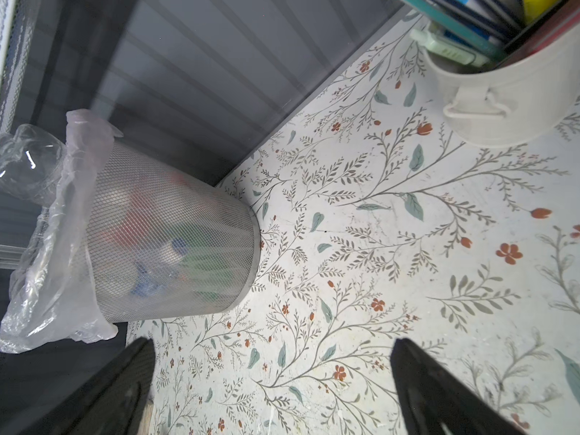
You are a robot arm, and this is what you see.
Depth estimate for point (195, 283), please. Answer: 34.6 cm.
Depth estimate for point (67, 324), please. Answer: 23.8 cm.
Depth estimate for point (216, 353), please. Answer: 44.5 cm.
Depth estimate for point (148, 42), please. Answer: 33.0 cm.
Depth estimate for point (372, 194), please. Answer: 32.4 cm.
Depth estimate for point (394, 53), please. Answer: 35.0 cm.
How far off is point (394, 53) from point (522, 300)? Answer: 31.4 cm.
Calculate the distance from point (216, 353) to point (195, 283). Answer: 17.5 cm.
